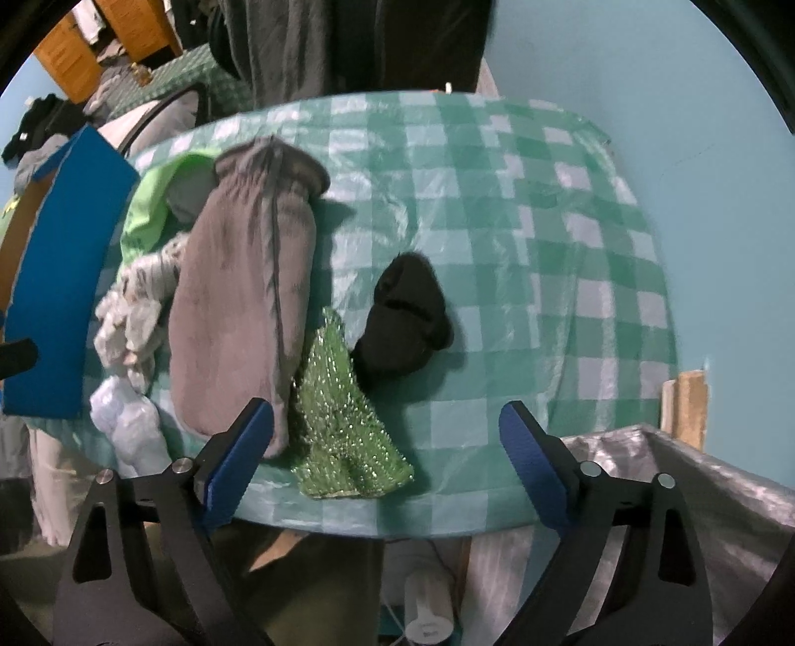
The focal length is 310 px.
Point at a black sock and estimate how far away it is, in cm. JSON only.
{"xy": [407, 317], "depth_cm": 16.5}
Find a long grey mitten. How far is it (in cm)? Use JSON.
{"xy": [243, 307], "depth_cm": 17.3}
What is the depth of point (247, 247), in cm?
17.4
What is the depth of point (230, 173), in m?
0.180
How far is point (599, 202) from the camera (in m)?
0.209
